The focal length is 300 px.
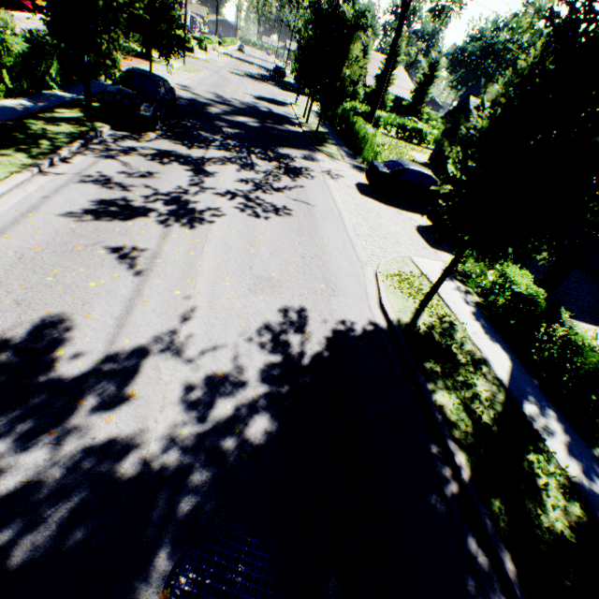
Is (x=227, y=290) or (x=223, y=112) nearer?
(x=227, y=290)

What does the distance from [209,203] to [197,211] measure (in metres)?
0.73

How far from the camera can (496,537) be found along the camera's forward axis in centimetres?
392

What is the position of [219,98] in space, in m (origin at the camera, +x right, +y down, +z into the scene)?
(-5.89, -14.79, 22.06)

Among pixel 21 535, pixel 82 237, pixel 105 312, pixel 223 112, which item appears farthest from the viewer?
pixel 223 112

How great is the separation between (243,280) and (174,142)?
9.00 meters

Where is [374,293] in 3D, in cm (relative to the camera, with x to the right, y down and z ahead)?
(196, -16, 778)

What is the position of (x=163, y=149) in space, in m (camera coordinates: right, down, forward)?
(-5.15, -5.68, 11.32)

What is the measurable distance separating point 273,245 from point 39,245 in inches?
194

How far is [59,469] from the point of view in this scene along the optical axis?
10.7 feet

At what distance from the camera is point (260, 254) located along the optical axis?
302 inches

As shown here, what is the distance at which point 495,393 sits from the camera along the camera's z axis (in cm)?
604

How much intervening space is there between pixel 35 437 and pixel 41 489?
2.02ft

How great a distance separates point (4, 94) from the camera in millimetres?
10266

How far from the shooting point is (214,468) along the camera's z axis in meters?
3.69

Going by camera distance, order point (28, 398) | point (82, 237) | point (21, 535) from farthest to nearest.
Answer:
point (82, 237) > point (28, 398) > point (21, 535)

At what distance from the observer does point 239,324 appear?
5629 millimetres

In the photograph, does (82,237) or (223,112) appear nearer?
(82,237)

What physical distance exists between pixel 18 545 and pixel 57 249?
16.1 feet

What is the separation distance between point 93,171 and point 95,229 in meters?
3.18

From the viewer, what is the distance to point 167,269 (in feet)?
20.5

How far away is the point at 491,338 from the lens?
7.58 metres

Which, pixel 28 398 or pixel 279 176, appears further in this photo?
pixel 279 176
